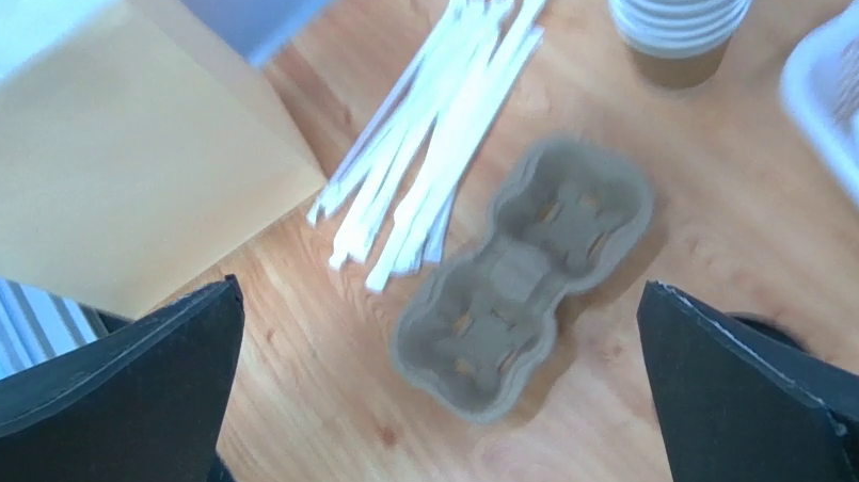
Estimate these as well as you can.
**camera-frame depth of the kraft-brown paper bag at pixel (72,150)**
around 41 cm

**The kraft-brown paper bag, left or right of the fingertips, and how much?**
22 cm left

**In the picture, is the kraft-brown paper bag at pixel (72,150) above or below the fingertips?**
above

